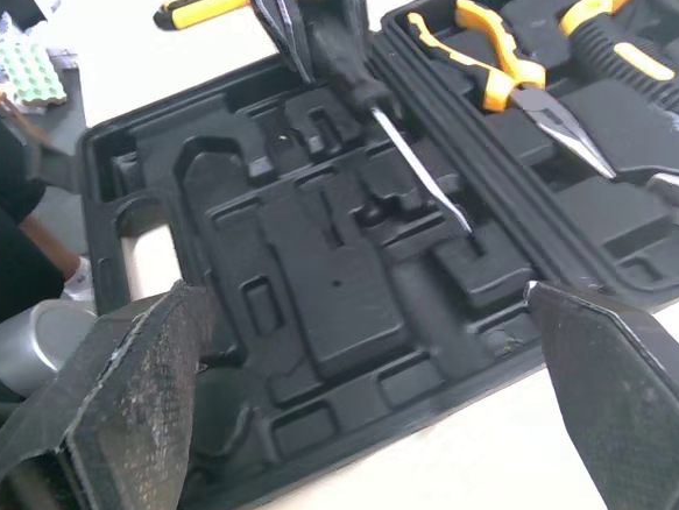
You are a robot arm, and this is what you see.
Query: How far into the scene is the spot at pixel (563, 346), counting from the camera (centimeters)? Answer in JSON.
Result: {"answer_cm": 8.5}
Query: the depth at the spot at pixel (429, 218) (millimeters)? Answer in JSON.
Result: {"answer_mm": 211}
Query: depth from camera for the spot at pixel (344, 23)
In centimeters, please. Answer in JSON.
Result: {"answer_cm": 21.2}
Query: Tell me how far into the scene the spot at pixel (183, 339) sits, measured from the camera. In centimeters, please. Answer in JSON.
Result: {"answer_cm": 8.2}
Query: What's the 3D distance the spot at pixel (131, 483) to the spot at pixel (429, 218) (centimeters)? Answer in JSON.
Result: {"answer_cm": 17.3}
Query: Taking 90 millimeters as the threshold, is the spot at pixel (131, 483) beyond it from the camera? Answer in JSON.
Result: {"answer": false}
